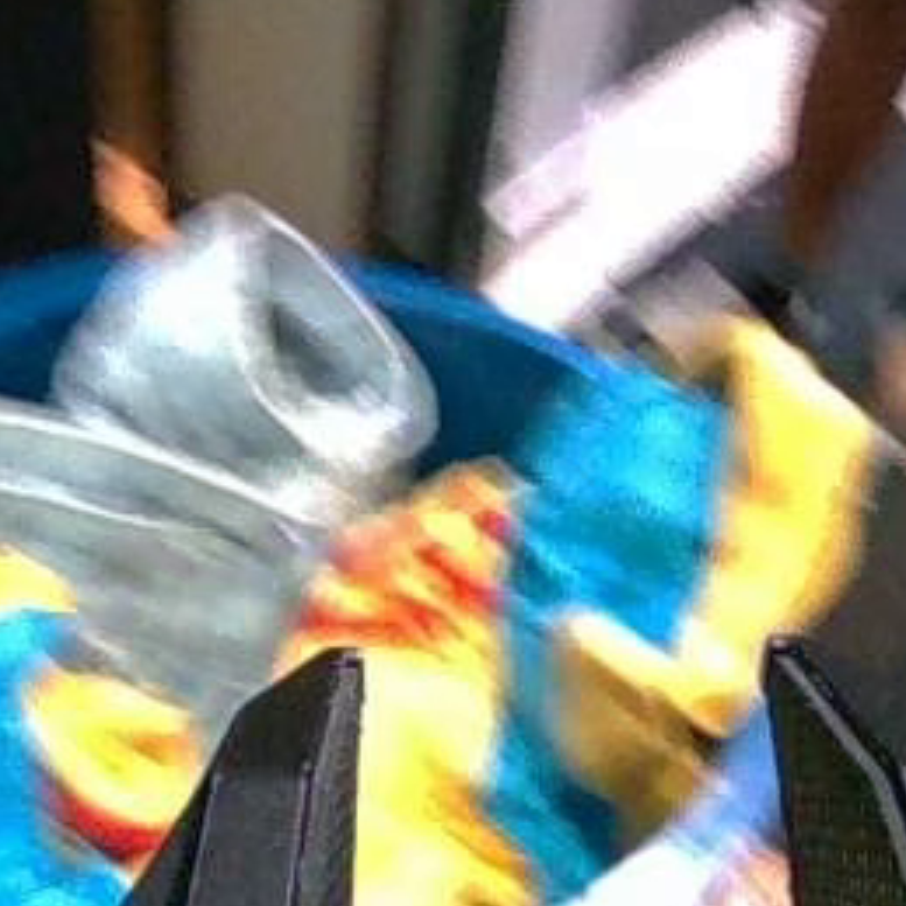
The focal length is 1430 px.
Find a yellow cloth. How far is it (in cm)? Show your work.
Position in the image: (641, 708)
Endpoints: (605, 794), (821, 378)
Span in pixels = sqrt((821 - 605)^2 + (794 - 378)^2) = 469 px
Actual span: about 14.7 cm
Depth = focal length * actual span / span in pixels = 1430 * 14.7 / 469 = 44.8 cm
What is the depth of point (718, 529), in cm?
44.7
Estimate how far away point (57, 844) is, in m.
0.379
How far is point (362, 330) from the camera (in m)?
0.534
